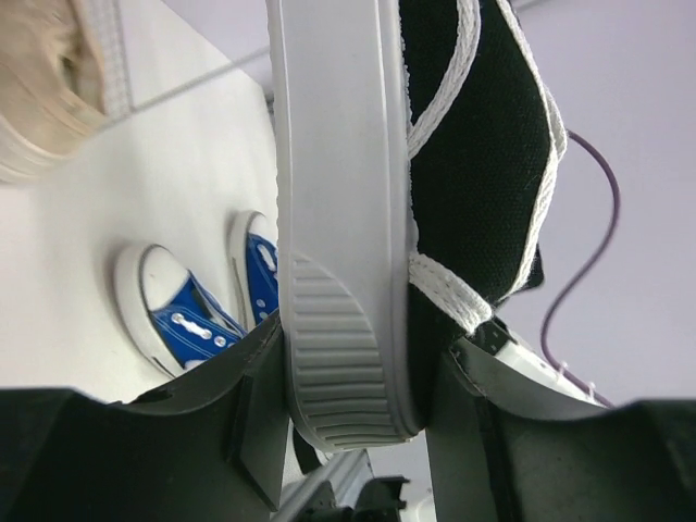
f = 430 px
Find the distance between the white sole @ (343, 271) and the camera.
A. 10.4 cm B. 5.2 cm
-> A. 10.4 cm
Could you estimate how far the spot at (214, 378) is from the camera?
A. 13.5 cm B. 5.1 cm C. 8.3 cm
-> C. 8.3 cm
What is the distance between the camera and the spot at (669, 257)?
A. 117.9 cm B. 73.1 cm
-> B. 73.1 cm
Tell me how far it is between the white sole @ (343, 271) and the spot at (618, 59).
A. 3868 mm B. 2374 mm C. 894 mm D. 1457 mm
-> C. 894 mm
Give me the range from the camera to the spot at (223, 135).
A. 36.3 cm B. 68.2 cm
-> B. 68.2 cm
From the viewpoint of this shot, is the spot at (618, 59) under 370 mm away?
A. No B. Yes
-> A. No
